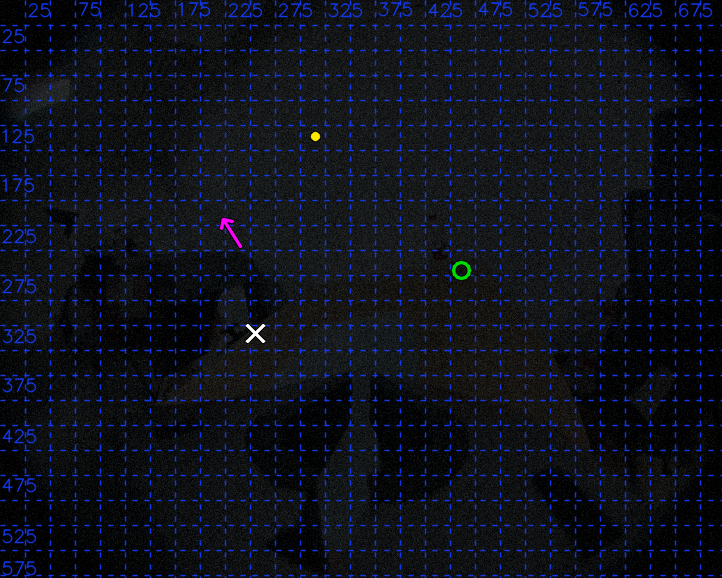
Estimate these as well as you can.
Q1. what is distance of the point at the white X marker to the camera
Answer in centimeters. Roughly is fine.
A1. 67

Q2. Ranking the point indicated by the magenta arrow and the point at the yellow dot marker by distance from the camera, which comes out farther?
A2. point indicated by the magenta arrow

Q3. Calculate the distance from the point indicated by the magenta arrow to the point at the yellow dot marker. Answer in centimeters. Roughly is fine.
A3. 106

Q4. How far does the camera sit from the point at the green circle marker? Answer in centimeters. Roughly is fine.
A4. 62

